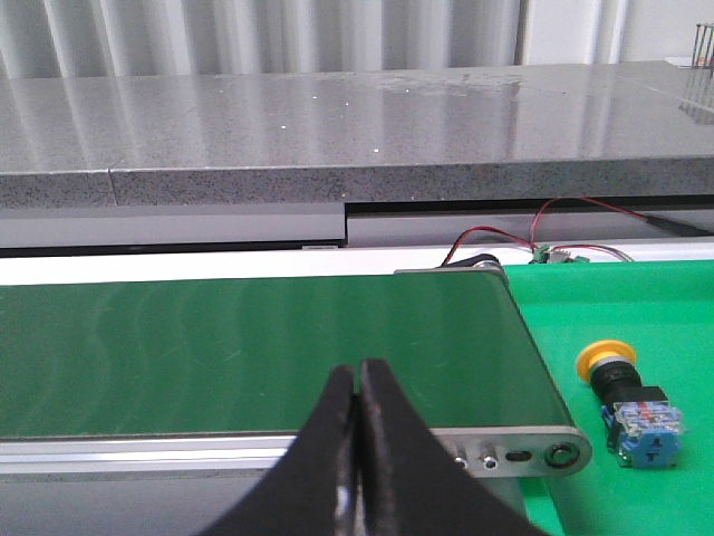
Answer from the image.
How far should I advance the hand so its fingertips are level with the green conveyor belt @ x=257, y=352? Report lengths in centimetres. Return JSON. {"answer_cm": 17.7}
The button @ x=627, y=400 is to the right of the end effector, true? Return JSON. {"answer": true}
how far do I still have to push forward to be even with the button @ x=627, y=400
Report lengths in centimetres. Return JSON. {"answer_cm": 17.6}
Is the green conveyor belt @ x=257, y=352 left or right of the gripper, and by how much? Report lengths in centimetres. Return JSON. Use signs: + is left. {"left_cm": 6.0}
